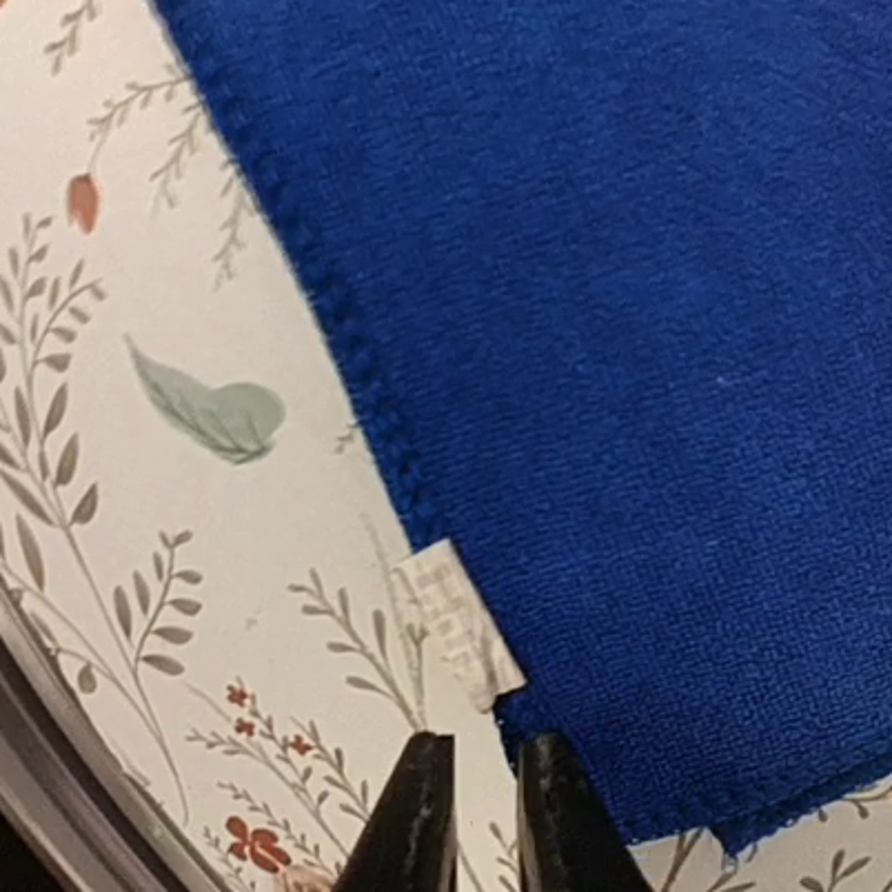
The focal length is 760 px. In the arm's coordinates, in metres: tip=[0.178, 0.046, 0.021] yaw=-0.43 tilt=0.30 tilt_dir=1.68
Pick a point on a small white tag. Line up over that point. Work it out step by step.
Small white tag: at (455, 615)
Spot straight below the gripper: (497, 711)
Gap right in the image ≈ -0.006 m
Gap up in the image ≈ 0.016 m
Image right, in the arm's axes = (cos(yaw), sin(yaw)) = (cos(-0.43), sin(-0.43)) = (0.909, -0.417)
Image up, in the arm's axes = (-sin(yaw), cos(yaw)) = (0.417, 0.909)
Move = gap right * image right + gap up * image up = -0.006 * (0.909, -0.417) + 0.016 * (0.417, 0.909) = (0.001, 0.017) m
New position = tip + move = (0.178, 0.046) + (0.001, 0.017) = (0.179, 0.063) m
Distance to move = sqrt(0.001^2 + 0.017^2) = 0.017 m
Lined up before the move (within 0.02 m)? 0.017 < 0.02, so yes
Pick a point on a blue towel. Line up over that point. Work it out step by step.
Blue towel: at (722, 194)
Spot straight below the gripper: (497, 711)
Gap right in the image ≈ 0.029 m
Gap up in the image ≈ 0.074 m
Image right, in the arm's axes = (cos(yaw), sin(yaw)) = (cos(-0.43), sin(-0.43)) = (0.909, -0.417)
Image up, in the arm's axes = (-sin(yaw), cos(yaw)) = (0.417, 0.909)
Move = gap right * image right + gap up * image up = 0.029 * (0.909, -0.417) + 0.074 * (0.417, 0.909) = (0.057, 0.055) m
New position = tip + move = (0.178, 0.046) + (0.057, 0.055) = (0.235, 0.101) m
Distance to move = sqrt(0.057^2 + 0.055^2) = 0.079 m
Lined up before the move (within 0.02 m)? 0.079 >= 0.02, so no
